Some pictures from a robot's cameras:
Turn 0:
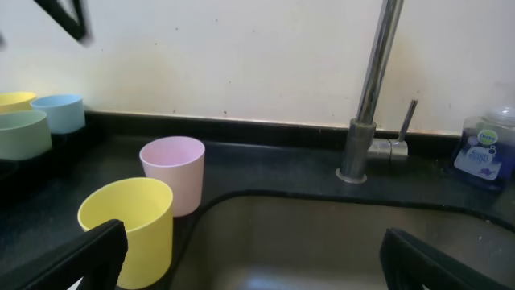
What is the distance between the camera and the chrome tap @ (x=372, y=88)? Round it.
From the lens, the chrome tap @ (x=372, y=88) is about 36 centimetres away.
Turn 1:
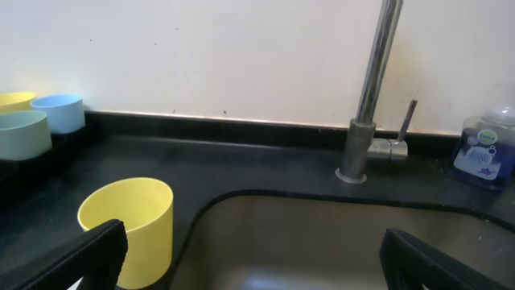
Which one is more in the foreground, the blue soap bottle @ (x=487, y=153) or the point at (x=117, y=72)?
Depth-wise, of the blue soap bottle @ (x=487, y=153) and the point at (x=117, y=72), the nearer is the blue soap bottle @ (x=487, y=153).
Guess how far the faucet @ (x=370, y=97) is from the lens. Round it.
From the viewpoint of this photo, the faucet @ (x=370, y=97) is 36 centimetres away.
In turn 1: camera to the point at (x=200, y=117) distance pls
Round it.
The photo places the point at (x=200, y=117) at a depth of 52 centimetres.
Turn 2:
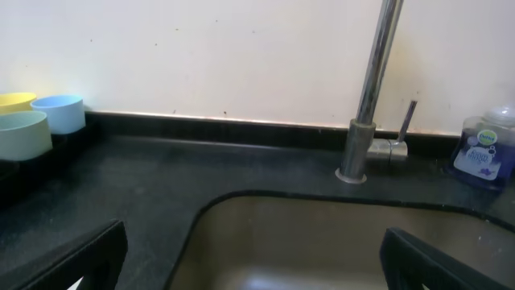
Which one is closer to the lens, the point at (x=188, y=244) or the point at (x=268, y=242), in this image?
Weighing the point at (x=188, y=244) against the point at (x=268, y=242) for camera distance, the nearer is the point at (x=188, y=244).
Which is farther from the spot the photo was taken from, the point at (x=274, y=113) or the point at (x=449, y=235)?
Of the point at (x=274, y=113) and the point at (x=449, y=235), the one farther from the camera is the point at (x=274, y=113).
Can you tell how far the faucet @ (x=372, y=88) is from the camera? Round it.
Measured from the camera, the faucet @ (x=372, y=88) is 36 centimetres away.
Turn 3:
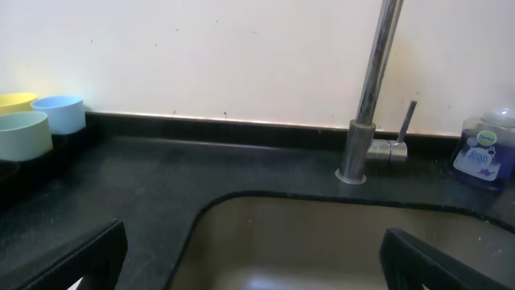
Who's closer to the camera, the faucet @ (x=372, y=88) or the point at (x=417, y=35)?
Measured from the camera, the closer of the faucet @ (x=372, y=88) and the point at (x=417, y=35) is the faucet @ (x=372, y=88).
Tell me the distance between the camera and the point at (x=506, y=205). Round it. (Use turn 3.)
The distance from the camera to the point at (x=506, y=205) is 38 centimetres.
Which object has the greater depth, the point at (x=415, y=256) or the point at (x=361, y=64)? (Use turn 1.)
Of the point at (x=415, y=256) and the point at (x=361, y=64), the camera is farther from the point at (x=361, y=64).
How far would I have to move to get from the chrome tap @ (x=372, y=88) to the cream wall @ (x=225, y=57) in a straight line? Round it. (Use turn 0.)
From the chrome tap @ (x=372, y=88) to the cream wall @ (x=225, y=57) it is 26 centimetres.
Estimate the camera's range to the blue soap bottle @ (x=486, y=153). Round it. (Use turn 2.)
Seen from the camera, the blue soap bottle @ (x=486, y=153) lies at a depth of 40 centimetres.
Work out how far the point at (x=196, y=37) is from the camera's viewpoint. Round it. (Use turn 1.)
In camera coordinates, the point at (x=196, y=37) has a depth of 47 centimetres.
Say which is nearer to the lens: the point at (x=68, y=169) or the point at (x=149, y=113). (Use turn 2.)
Measured from the camera, the closer of the point at (x=68, y=169) and the point at (x=149, y=113) is the point at (x=68, y=169).
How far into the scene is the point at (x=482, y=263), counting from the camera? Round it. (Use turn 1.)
Measured from the camera, the point at (x=482, y=263) is 33 centimetres away.
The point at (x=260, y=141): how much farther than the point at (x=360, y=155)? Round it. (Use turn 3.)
Relative to the camera, the point at (x=260, y=141) is deeper than the point at (x=360, y=155) by 12 centimetres.
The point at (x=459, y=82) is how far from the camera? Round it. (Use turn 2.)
The camera sees the point at (x=459, y=82) at a depth of 46 centimetres.
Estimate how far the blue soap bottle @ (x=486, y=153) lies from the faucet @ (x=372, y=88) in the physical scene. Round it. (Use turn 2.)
The faucet @ (x=372, y=88) and the blue soap bottle @ (x=486, y=153) are 22 centimetres apart.
